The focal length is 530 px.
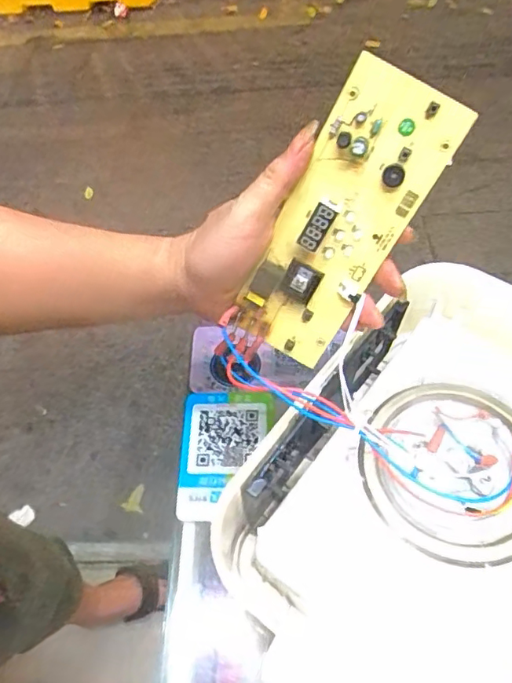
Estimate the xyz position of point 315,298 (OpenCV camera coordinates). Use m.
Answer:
(0.040, -0.029, 0.364)

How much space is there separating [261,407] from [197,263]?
21.2 centimetres

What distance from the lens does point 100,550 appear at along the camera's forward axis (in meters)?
1.27

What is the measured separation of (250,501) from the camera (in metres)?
0.44

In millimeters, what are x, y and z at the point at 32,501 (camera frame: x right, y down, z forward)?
(-653, 467, 1555)

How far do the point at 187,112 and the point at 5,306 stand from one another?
225.5 centimetres

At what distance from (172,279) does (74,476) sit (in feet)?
4.46

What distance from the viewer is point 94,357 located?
1786 millimetres

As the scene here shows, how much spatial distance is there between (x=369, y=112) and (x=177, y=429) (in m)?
1.37

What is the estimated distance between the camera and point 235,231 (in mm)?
338

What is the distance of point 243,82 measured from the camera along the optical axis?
234.9 centimetres

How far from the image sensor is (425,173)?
31.8 cm

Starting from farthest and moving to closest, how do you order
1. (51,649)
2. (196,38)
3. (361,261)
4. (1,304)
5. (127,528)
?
1. (196,38)
2. (127,528)
3. (51,649)
4. (1,304)
5. (361,261)

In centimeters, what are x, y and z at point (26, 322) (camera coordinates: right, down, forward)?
(-17.3, -1.4, 40.1)

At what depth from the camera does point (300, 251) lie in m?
0.35

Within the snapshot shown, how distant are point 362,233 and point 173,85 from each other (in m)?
2.50

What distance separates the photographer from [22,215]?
0.39 meters

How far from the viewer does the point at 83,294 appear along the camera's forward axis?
0.39m

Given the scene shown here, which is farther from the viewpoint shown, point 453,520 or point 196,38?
point 196,38

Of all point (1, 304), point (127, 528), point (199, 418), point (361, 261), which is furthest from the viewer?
point (127, 528)

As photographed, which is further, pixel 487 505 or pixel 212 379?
pixel 212 379

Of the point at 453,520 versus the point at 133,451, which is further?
the point at 133,451

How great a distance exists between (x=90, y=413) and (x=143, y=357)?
0.802 ft
